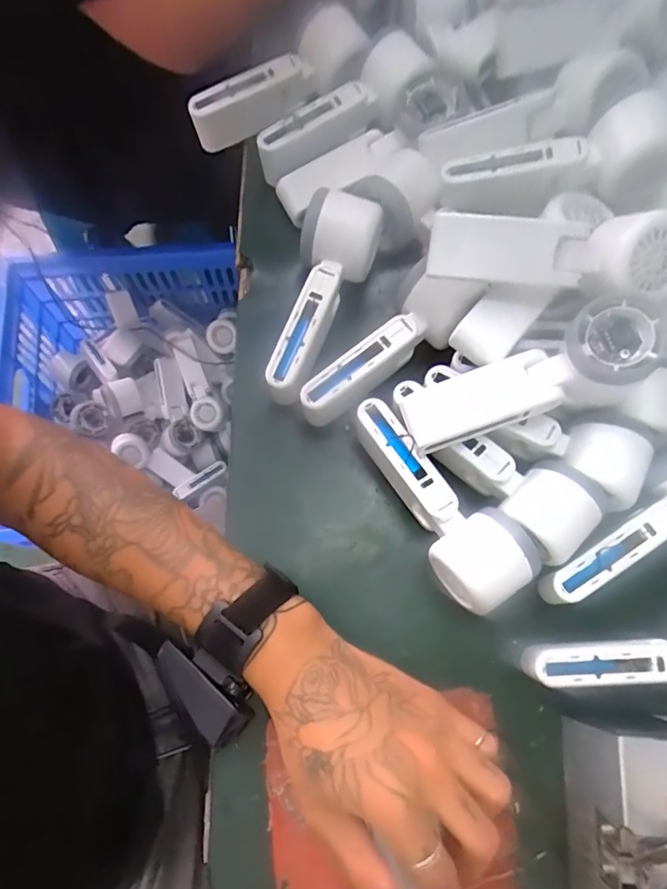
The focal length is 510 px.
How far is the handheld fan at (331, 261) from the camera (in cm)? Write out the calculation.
Endpoints: (350, 193), (296, 402)
Physical size ≈ 16.2 cm
Size in the image = √((350 − 296)² + (402 − 193)²) = 216 px
Distance = focal length × physical size / size in the image = 510 × 16.2 / 216 = 38.2 cm
